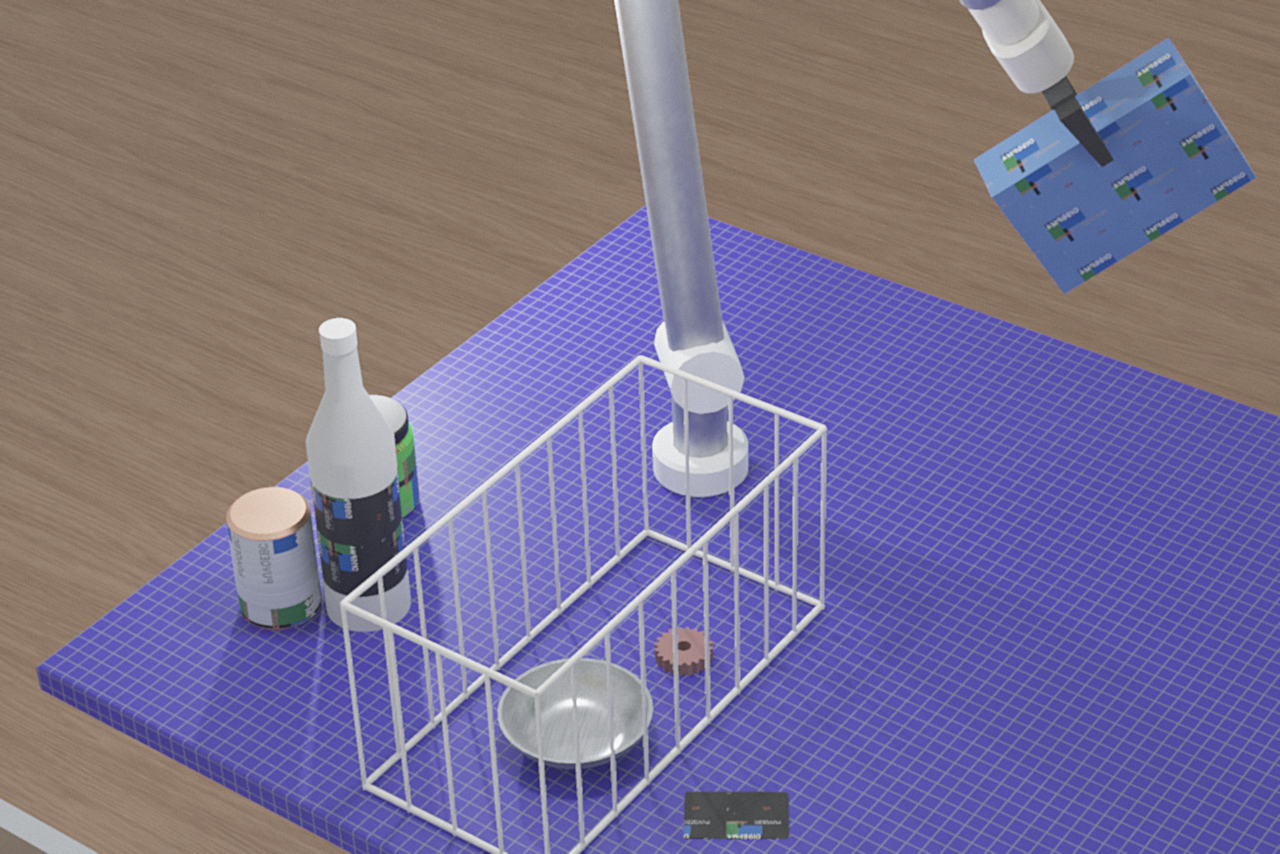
I need the actual distance from point (288, 539) to point (885, 350), not the on-screen one. (Unit: m) Roughly is fine.
Around 0.7m
Judging from the image, how far is the can near (274, 558) from the box near (1131, 190)? (Unit: m) Roughly is fine.
Around 0.8m
What's the camera's distance to the can near (274, 558)? (Unit: m) Roughly is fine.
Around 2.4m
In terms of distance to the camera, which is greater: point (248, 489) or the gear near (686, 651)?
Point (248, 489)
distance camera point (707, 482)
(Unit: m) Roughly is fine.
Around 2.6m
